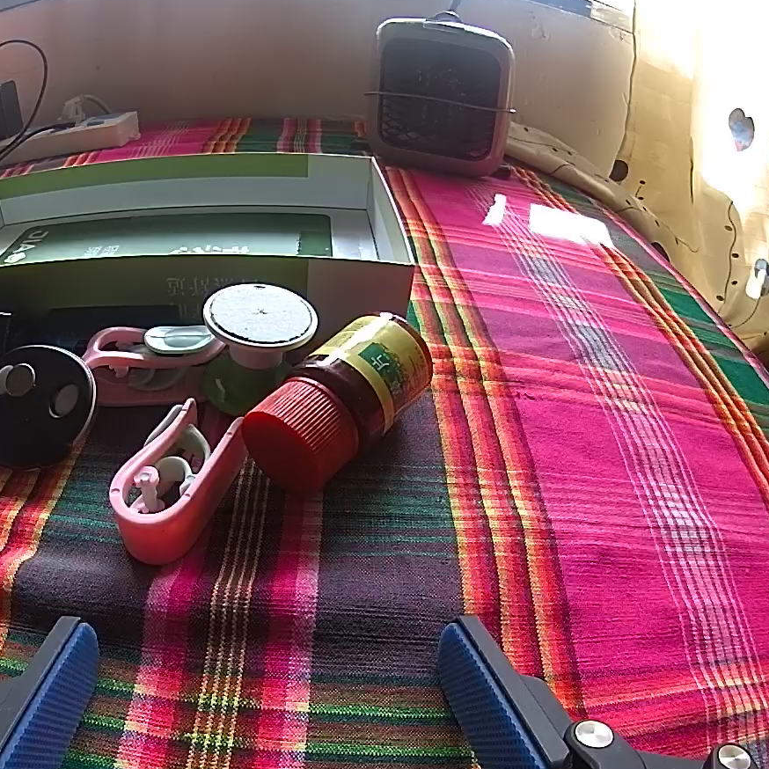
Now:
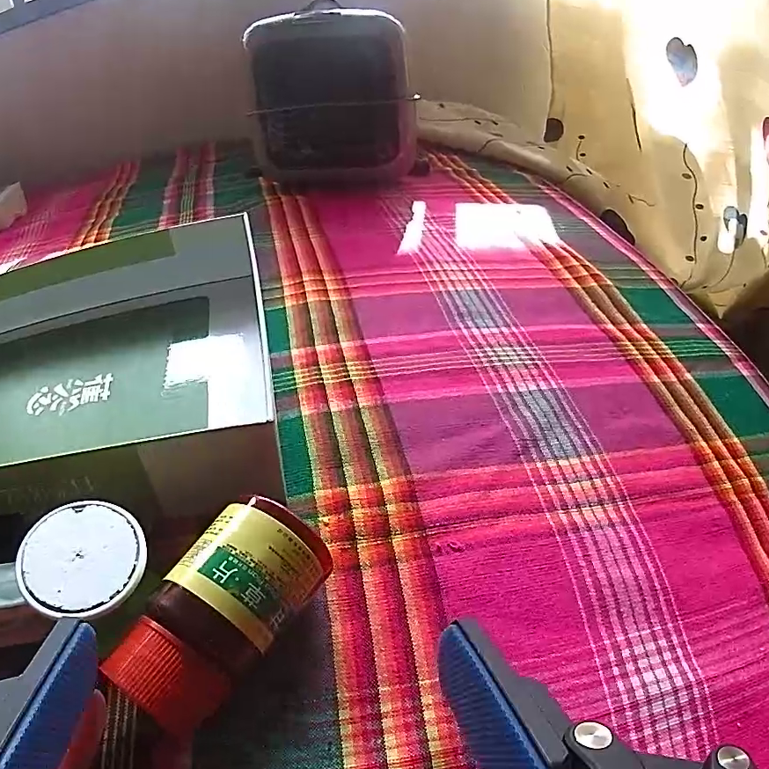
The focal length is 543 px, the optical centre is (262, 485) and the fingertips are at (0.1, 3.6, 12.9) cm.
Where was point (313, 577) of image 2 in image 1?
[424, 389]
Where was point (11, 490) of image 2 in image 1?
[179, 280]
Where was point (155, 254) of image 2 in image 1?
[288, 172]
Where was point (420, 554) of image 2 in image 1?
[504, 394]
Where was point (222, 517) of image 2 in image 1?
[357, 323]
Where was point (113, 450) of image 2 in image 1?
[288, 259]
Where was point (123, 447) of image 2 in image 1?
[295, 258]
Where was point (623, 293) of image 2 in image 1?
[660, 290]
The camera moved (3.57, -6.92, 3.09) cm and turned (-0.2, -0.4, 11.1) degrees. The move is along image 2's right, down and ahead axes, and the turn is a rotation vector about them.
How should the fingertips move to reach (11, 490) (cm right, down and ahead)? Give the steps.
In image 1: (179, 280)
Lens distortion: too large to triangulate
Estimated depth: about 15.3 cm
Right of the camera: about -7.7 cm
Down from the camera: about 0.1 cm
From the fingertips = (right, down, depth) - fingertips = (-7.7, 0.1, 15.3) - (0.1, 3.6, 12.9) = (-7.8, -3.5, 2.4) cm
If I closed now, would that point be between the fingertips? no
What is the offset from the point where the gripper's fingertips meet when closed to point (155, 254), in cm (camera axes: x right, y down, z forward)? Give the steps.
In image 1: (288, 172)
Lens distortion: too large to triangulate
Estimated depth: about 24.5 cm
Right of the camera: about -5.3 cm
Down from the camera: about -11.3 cm
From the fingertips = (right, down, depth) - fingertips = (-5.3, -11.3, 24.5) - (0.1, 3.6, 12.9) = (-5.4, -14.9, 11.6) cm
If I closed now, would that point be between the fingertips? no
